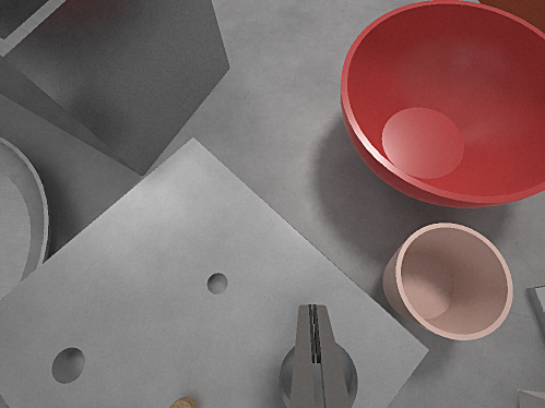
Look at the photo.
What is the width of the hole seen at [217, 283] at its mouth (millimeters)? 13
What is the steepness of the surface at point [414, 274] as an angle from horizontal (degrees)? 0
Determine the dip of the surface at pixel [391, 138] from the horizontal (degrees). 0
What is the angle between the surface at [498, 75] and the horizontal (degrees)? 58
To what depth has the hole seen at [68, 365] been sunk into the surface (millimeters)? 11
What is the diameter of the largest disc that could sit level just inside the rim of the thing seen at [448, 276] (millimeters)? 68
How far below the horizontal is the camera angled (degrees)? 70
